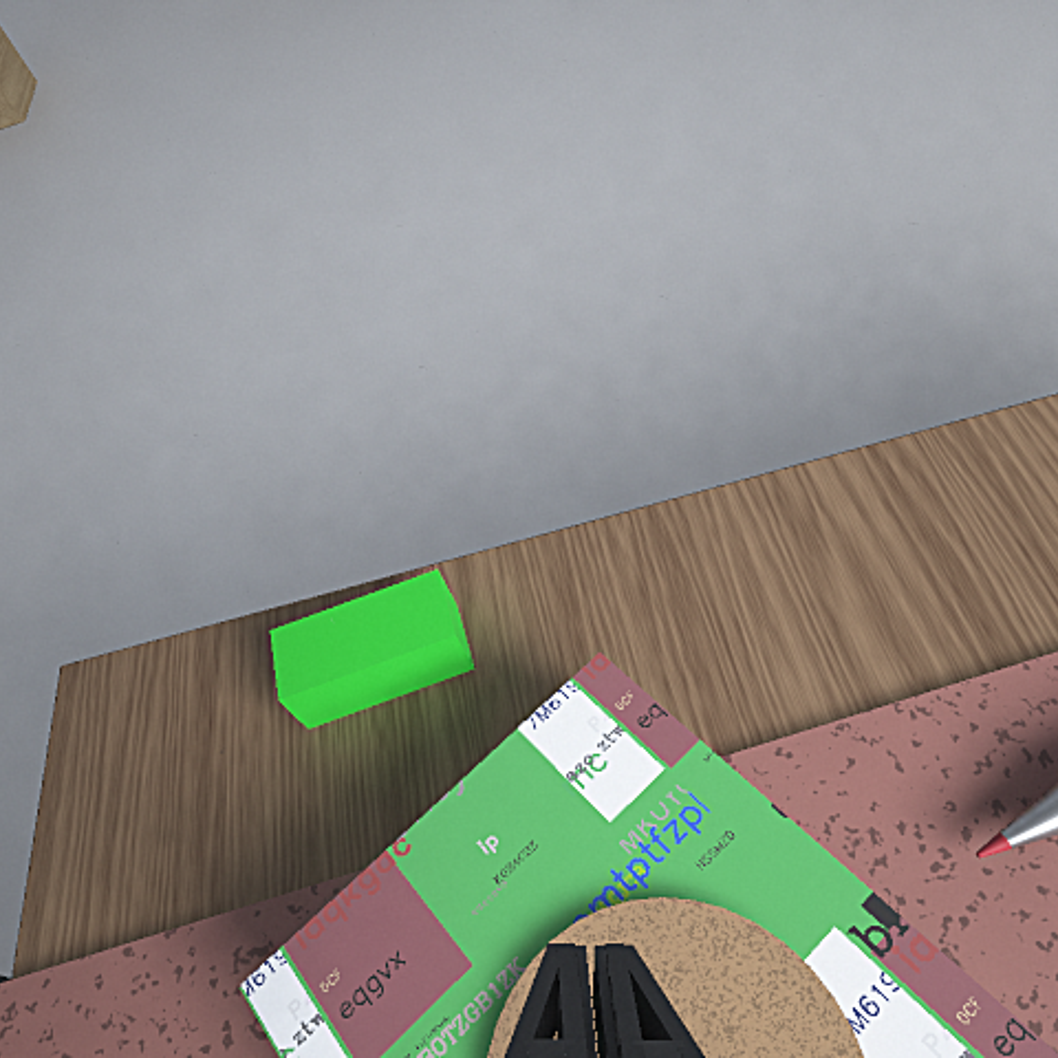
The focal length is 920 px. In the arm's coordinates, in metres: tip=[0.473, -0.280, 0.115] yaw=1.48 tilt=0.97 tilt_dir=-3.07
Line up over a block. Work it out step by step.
Block: pixel (369, 651)
Going straight down, the gripper lands: below the image
Gap right in the image ≈ -0.089 m
Gap up in the image ≈ 0.122 m
Image right, in the arm's axes = (cos(yaw), sin(yaw)) = (cos(1.48), sin(1.48)) = (0.091, 0.996)
Image up, in the arm's axes = (-sin(yaw), cos(yaw)) = (-0.996, 0.091)
Move = gap right * image right + gap up * image up = -0.089 * (0.091, 0.996) + 0.122 * (-0.996, 0.091) = (-0.130, -0.078) m
Goal = tip + move = (0.473, -0.280) + (-0.130, -0.078) = (0.343, -0.358) m
Length of the move = sqrt((-0.130)^2 + (-0.078)^2) = 0.152 m
Already lined up (within 0.02 m)? 0.152 >= 0.02, so no
